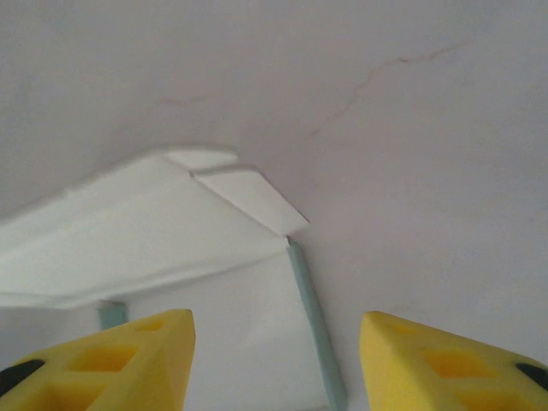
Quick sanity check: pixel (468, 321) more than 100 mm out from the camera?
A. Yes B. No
A
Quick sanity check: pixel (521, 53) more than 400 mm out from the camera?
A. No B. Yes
A
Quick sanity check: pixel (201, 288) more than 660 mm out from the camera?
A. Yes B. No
B
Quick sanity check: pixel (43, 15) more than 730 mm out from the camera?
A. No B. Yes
A
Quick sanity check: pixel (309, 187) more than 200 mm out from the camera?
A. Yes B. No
A
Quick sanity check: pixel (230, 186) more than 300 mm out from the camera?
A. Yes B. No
B
